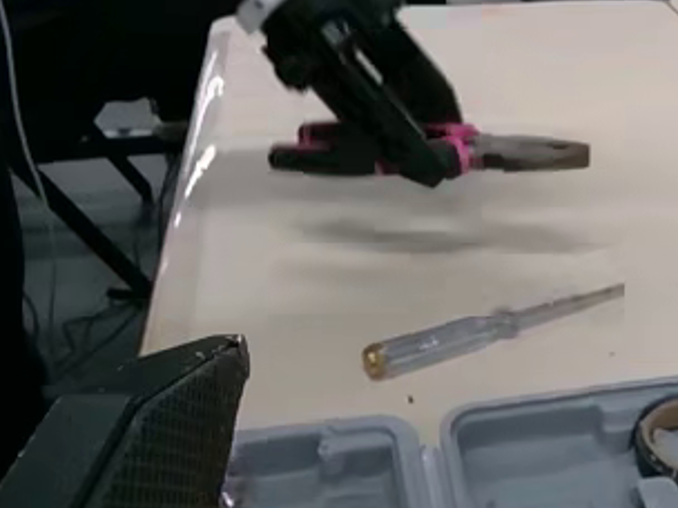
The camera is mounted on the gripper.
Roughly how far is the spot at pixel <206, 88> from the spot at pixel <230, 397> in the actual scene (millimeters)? 546
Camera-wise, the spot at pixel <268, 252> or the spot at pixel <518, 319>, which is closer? spot at pixel <518, 319>
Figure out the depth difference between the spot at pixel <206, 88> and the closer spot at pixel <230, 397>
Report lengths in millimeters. 525
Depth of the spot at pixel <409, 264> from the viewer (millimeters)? 426
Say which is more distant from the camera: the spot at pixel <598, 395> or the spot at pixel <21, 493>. spot at pixel <598, 395>
